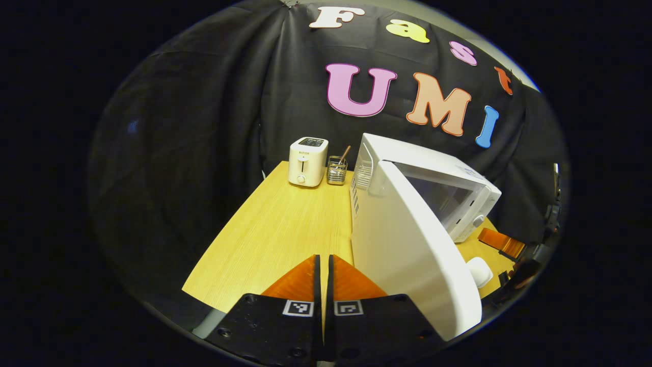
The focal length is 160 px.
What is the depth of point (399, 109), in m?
0.586
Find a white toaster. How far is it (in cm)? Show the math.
Pixel: (308, 149)
Edges: (289, 159), (325, 163)
Apparent size = √((325 − 289)² + (163 − 159)²) = 36 px
True size ≈ 12.5 cm
Distance from the camera = focal length × true size ÷ apparent size = 160 × 12.5 ÷ 36 = 55.6 cm
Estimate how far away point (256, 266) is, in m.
0.274
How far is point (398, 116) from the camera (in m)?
0.606
